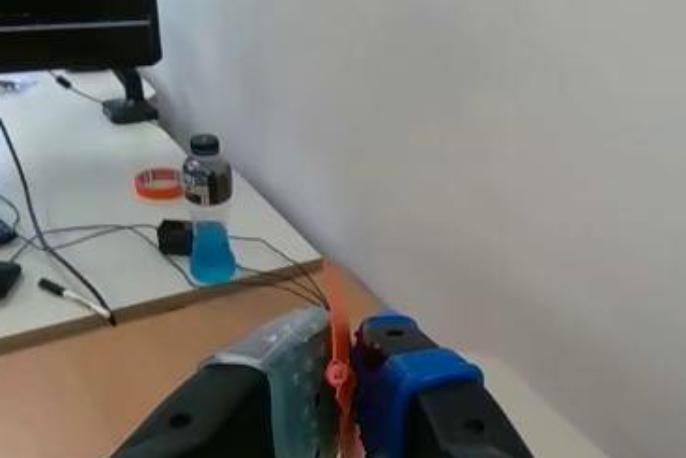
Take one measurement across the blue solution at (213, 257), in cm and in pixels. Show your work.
True size ≈ 9.1 cm
Opposite edges: (213, 223), (213, 283)
Size in pixels = 283 - 223 = 60 px
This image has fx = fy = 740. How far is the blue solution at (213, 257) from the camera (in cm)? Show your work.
Depth = focal length · true size / size in pixels = 740 · 9.1 / 60 = 112.2 cm
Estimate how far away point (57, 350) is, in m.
0.97
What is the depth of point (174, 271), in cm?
112.3
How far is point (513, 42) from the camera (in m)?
0.76
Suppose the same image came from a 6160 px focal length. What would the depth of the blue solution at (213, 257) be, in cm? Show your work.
Depth = focal length · true size / size in pixels = 6160 · 9.1 / 60 = 934.3 cm
